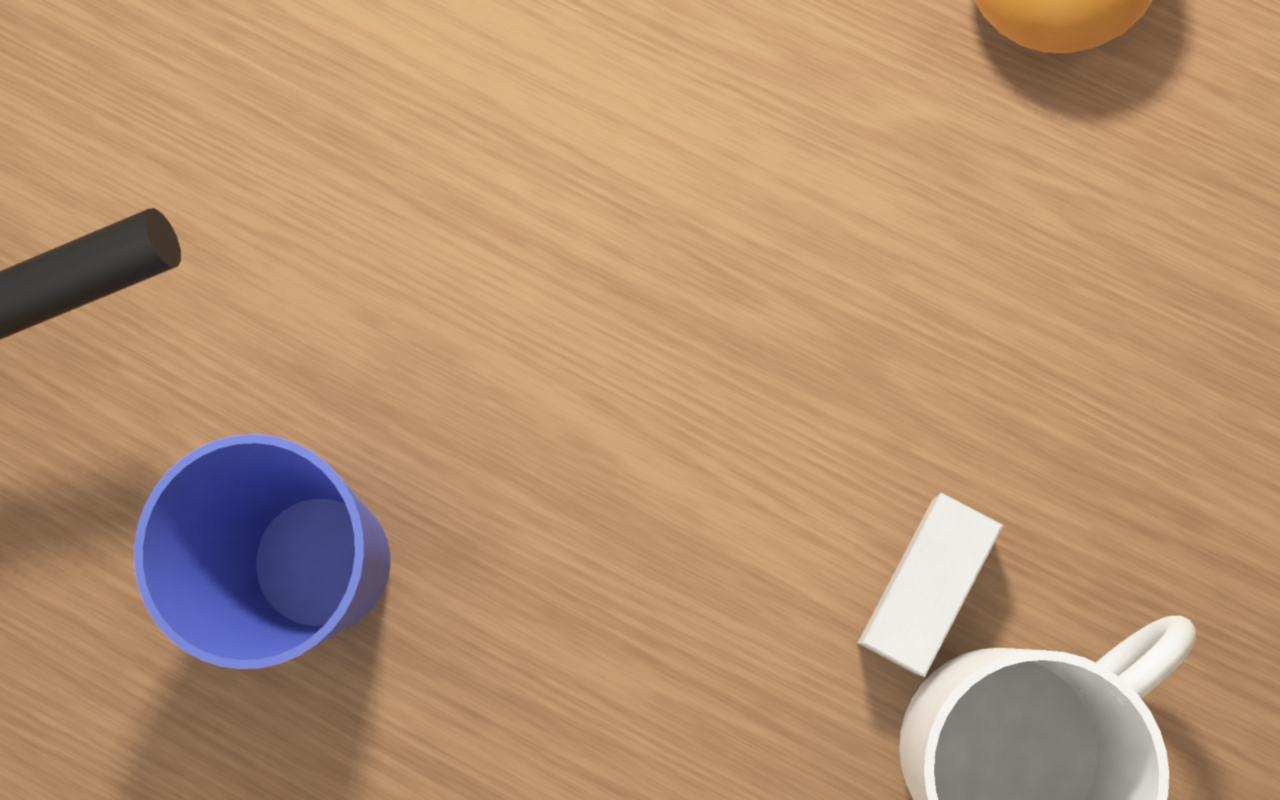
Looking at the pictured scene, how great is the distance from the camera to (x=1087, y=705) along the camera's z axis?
66.4 cm

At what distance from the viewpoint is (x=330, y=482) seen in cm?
64.2

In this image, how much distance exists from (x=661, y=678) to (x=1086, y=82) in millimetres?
290

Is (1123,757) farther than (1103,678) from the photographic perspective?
Yes

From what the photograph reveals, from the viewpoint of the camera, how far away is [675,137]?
716mm

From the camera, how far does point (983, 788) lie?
2.196 feet

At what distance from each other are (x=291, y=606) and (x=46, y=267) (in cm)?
17.1

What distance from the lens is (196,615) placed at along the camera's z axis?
0.630 meters

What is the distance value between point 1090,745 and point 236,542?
0.334 metres

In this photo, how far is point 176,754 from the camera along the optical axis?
698mm

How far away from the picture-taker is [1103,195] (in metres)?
0.700

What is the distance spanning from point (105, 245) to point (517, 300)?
174mm

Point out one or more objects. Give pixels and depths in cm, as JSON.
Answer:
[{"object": "cup", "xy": [257, 553], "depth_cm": 70.2}]

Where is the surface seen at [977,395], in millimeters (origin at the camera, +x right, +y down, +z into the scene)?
(132, -2, 693)

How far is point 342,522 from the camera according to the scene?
70.1 centimetres

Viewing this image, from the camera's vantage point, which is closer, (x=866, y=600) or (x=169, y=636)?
(x=169, y=636)

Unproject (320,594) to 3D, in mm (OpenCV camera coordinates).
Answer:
(-126, 77, 698)

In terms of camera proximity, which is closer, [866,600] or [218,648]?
[218,648]
